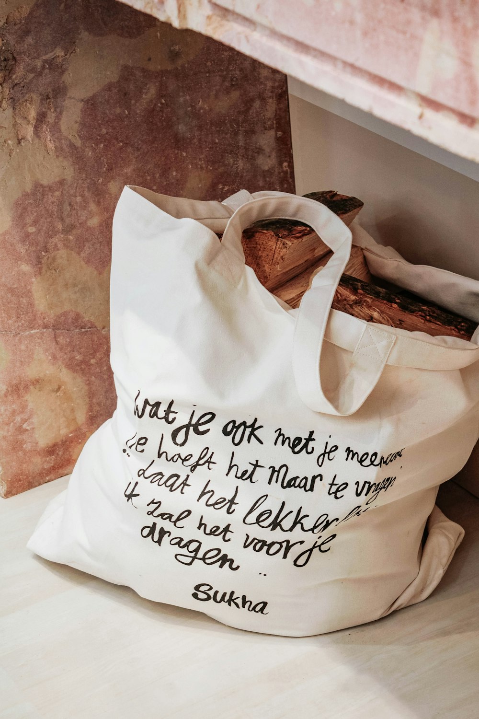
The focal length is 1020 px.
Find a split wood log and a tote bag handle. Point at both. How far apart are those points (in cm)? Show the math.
Split wood log: at (292, 241), depth ≈ 118.0 cm
Tote bag handle: at (319, 307), depth ≈ 102.8 cm
Gap in the image plane ≈ 8.5 cm
Depth gap = 118.0 − 102.8 = 15.2 cm
Total distance = √(gap in the image plane² + depth gap²) = √(8.5² + 15.2²) = 17.4 cm
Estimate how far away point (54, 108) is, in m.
1.267
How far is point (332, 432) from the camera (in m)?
1.055
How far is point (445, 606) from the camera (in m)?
1.153
